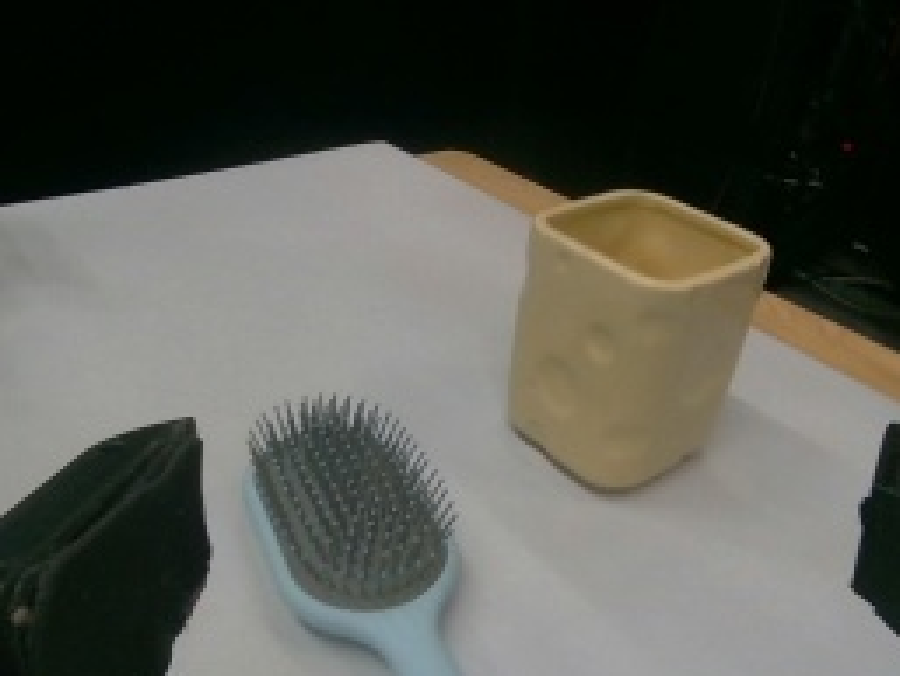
(1) I'm wondering whether the cup is less wide than 4.5 centimeters. True or false?
Solution: false
(2) The cup near (x=632, y=327) and the hairbrush near (x=369, y=555): distance, in centimetres? Just the number.
Solution: 13.4
